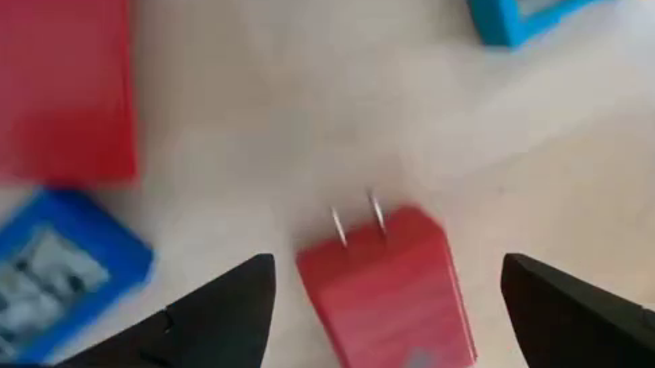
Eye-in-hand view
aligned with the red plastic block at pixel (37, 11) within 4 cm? No
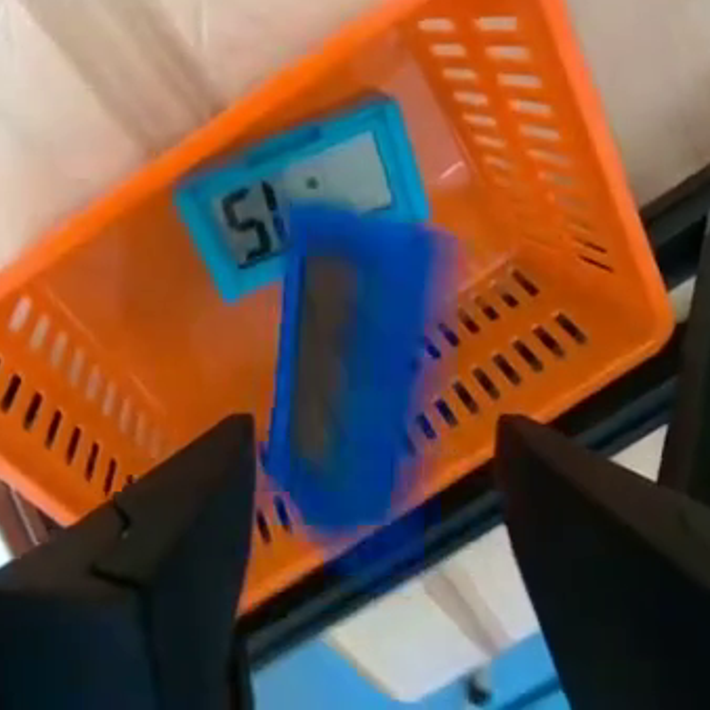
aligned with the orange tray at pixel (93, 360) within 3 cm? No
